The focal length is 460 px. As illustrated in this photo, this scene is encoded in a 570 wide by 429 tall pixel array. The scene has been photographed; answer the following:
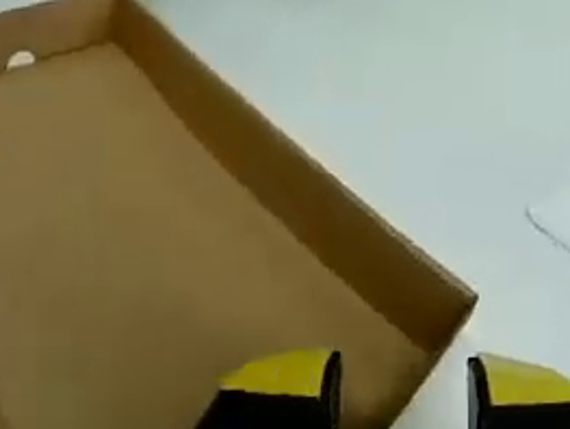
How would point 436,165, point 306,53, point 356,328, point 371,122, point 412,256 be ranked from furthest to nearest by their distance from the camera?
point 306,53, point 371,122, point 436,165, point 356,328, point 412,256

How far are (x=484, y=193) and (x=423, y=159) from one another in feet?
0.125

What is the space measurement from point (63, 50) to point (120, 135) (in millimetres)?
101

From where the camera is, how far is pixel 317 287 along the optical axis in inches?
8.08

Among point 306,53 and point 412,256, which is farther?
point 306,53

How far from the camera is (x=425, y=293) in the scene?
0.562ft

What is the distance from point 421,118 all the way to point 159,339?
18.2cm

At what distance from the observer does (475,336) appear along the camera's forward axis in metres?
0.193

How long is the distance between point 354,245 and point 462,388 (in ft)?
0.269

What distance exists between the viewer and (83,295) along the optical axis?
0.592 ft

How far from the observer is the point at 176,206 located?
226 millimetres

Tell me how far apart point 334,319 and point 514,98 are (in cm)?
16.7

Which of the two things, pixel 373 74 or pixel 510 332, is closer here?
pixel 510 332

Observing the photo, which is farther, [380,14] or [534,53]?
[380,14]

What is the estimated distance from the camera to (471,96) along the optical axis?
24.7cm

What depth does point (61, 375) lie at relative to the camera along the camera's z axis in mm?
154

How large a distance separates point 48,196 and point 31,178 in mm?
19

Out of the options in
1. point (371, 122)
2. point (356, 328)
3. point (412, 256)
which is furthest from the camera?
point (371, 122)

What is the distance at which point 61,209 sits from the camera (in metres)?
0.206

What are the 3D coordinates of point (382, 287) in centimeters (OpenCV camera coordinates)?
(4.0, 3.1, 18.9)

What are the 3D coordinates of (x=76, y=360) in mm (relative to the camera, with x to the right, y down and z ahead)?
(-83, 58, 160)

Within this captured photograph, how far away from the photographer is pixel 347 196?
0.187 meters

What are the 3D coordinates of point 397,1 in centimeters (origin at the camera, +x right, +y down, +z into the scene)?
(7.6, -15.2, 29.3)
